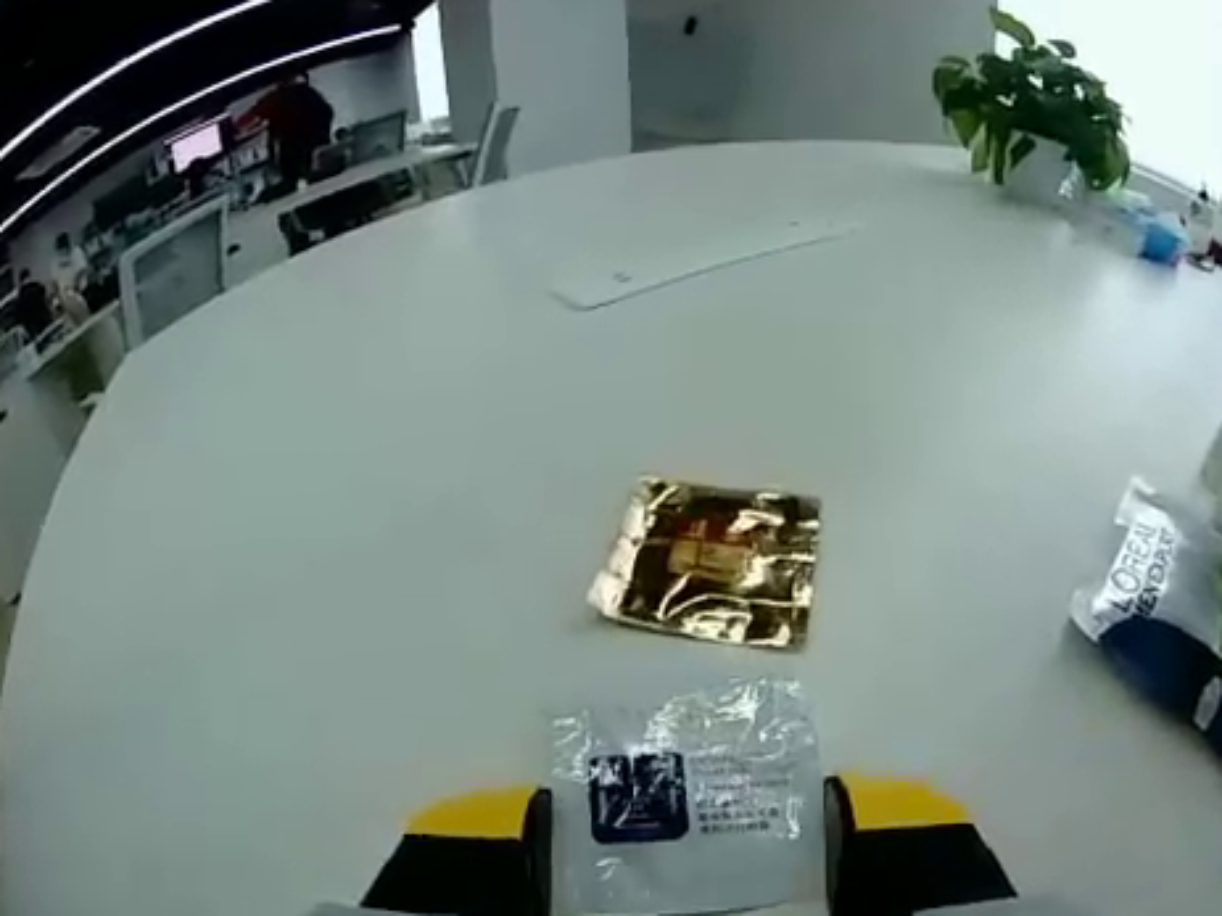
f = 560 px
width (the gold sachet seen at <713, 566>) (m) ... 0.062
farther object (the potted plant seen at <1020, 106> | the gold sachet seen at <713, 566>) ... potted plant
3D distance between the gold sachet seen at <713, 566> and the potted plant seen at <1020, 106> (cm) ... 93.8
